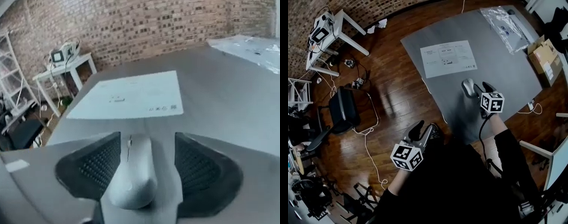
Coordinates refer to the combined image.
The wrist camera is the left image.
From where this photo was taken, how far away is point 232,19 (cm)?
108.9 centimetres
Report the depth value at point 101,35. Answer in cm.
142.2 centimetres
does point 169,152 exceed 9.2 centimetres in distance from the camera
Yes
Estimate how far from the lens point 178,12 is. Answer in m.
1.138 metres
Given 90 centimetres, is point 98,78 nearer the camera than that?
Yes
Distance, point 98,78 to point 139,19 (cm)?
137.1 centimetres
